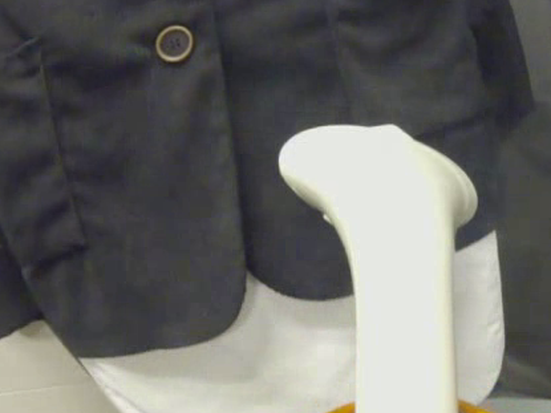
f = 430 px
Q1. Quick one: depth of the garment steamer seen at (x=397, y=322) (mm)? Return JSON.
A1. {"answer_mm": 116}

Q2. Let me check the distance from the shirt seen at (x=268, y=375) to the garment steamer seen at (x=397, y=322). Answer in mm. Return JSON.
A2. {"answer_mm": 198}

Q3. Depth to the shirt seen at (x=268, y=375), please. Answer in mm. Return JSON.
A3. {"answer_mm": 283}

Q4. Please report the distance between the lens and point (x=376, y=5). Answer in mm. Return JSON.
A4. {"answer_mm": 217}

Q5. Where along the depth axis is the jacket seen at (x=243, y=69), counting from the camera (mm)? Return JSON.
A5. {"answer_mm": 228}

Q6. Hey, which is nearer the camera, point (x=90, y=322) or point (x=307, y=8)? Return JSON.
A6. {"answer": "point (x=307, y=8)"}

